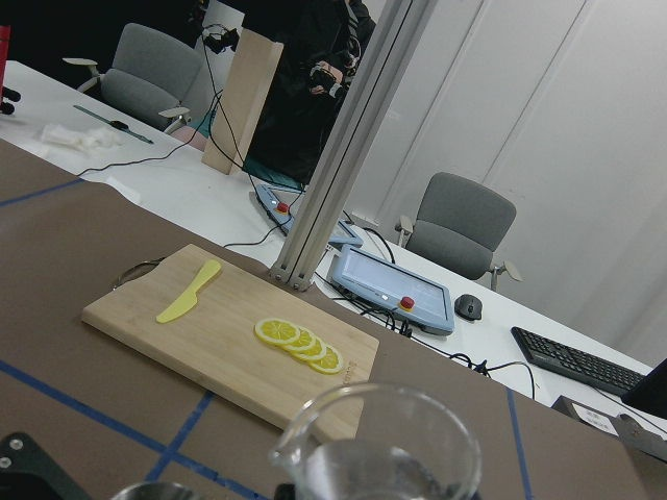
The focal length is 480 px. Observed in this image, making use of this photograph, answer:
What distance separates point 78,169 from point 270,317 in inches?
27.46

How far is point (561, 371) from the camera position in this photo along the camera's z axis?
1.155 m

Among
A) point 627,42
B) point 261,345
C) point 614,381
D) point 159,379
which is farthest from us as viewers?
point 627,42

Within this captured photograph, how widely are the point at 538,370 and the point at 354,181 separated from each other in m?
0.729

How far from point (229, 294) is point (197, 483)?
286 mm

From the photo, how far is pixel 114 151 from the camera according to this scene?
1.239 m

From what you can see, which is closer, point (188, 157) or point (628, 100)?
point (188, 157)

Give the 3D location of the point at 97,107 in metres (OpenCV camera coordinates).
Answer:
(-0.725, -0.430, 1.471)

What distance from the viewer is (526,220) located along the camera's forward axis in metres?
2.603

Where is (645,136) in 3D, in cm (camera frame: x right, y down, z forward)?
(152.4, -54.7, 235.6)

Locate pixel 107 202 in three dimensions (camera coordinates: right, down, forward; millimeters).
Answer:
(-373, -75, 793)

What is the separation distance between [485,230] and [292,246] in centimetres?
171.5

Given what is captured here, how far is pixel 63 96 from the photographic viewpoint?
143.9cm

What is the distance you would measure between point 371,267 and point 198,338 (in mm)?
668

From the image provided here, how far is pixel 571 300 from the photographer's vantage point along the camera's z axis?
2.702m

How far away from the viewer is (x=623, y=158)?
2409 millimetres

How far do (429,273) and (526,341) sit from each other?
1.037 feet

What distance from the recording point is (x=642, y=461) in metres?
0.764

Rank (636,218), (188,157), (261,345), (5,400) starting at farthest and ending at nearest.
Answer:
(636,218) > (188,157) > (261,345) > (5,400)

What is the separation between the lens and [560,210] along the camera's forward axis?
2552 mm

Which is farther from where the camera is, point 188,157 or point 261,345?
point 188,157

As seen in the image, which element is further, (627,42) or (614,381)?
(627,42)

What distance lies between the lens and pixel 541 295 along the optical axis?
272.9cm
